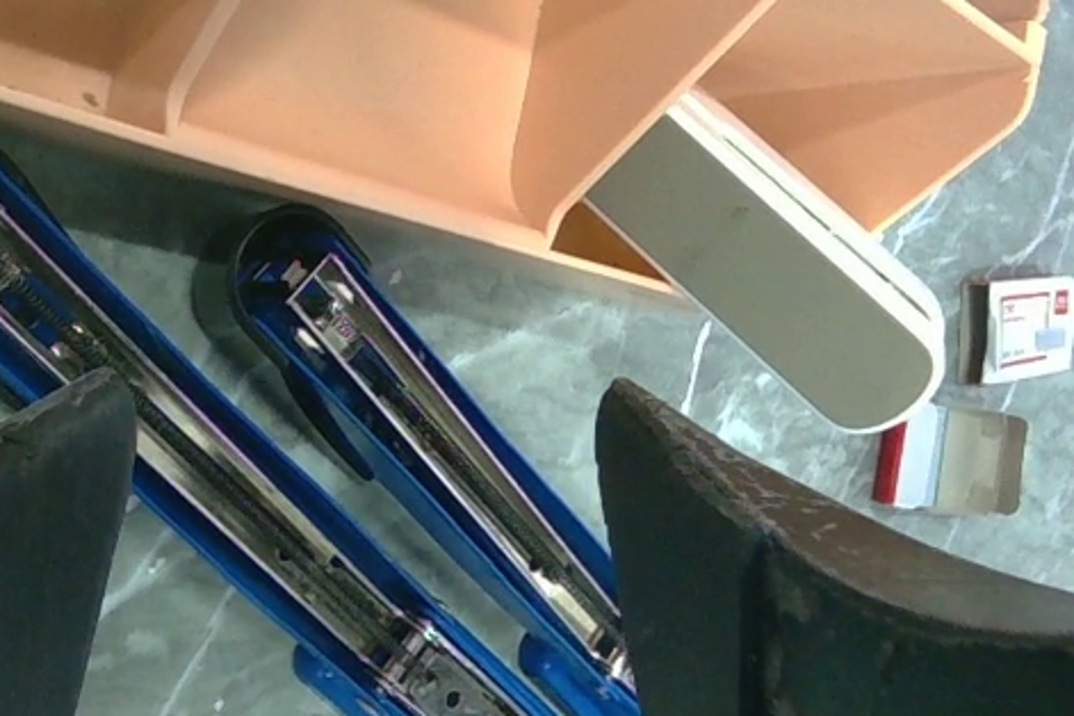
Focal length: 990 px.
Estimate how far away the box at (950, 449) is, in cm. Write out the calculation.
Actual span ≈ 3.8 cm
Edges: (944, 514), (955, 410)
Span in the image = sqrt((955 - 944)^2 + (514 - 410)^2) = 105 px
Depth = focal length * actual span / span in the image = 990 * 3.8 / 105 = 35.8 cm
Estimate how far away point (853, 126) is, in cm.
23.1
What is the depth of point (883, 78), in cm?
22.6
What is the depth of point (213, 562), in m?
0.178
